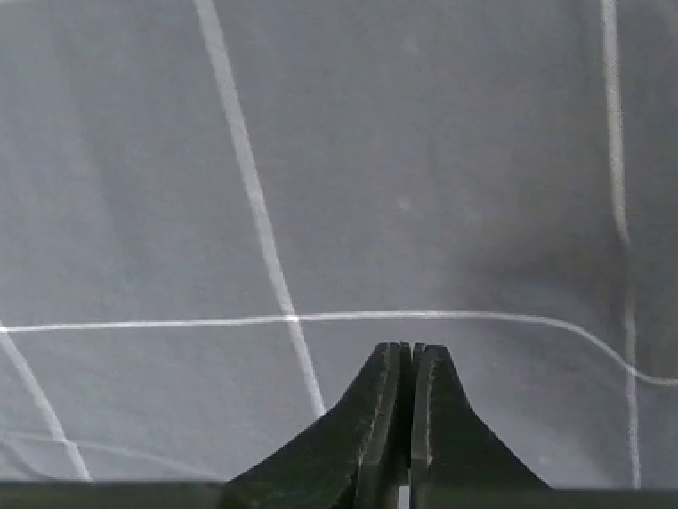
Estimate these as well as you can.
Which one is farther, camera-wise: the spot at pixel x=668, y=308 or the spot at pixel x=116, y=449? Answer in a sentence.
Ranking the spot at pixel x=668, y=308 and the spot at pixel x=116, y=449 by depth, the farther comes out as the spot at pixel x=116, y=449.

What distance separates the flat cloth near x=303, y=116 from the camera? Answer in a sentence.
From where the picture was taken, the flat cloth near x=303, y=116 is about 15 cm away.

What is the depth value of the spot at pixel x=431, y=59? Answer in a sentence.
Relative to the camera, the spot at pixel x=431, y=59 sits at a depth of 14 cm.

Report the depth value at the spot at pixel x=0, y=48. Answer in a sentence.
The z-distance from the camera to the spot at pixel x=0, y=48 is 17 cm.

Is the separation between the spot at pixel x=669, y=358 and the camera under 30 cm?
Yes.

What's the depth to the spot at pixel x=588, y=242? Answer in a sentence.
Measured from the camera, the spot at pixel x=588, y=242 is 14 cm away.

the depth at the spot at pixel x=322, y=330? Answer in a sentence.
The estimated depth of the spot at pixel x=322, y=330 from the camera is 18 cm.

The spot at pixel x=669, y=358 from the flat cloth near x=303, y=116, distance? Answer in a sentence.
A string stretched from the spot at pixel x=669, y=358 to the flat cloth near x=303, y=116 would measure 9 cm.

